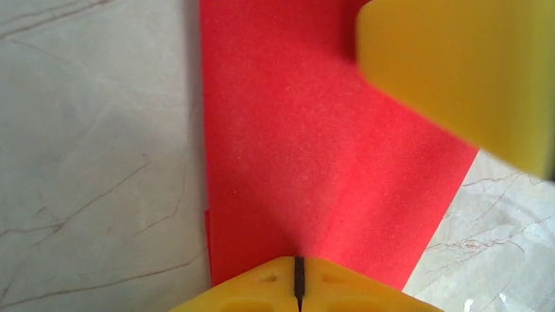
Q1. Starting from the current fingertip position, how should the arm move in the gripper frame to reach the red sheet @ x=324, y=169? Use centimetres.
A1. Right 0.6 cm, then up 2.7 cm, then forward 0.8 cm

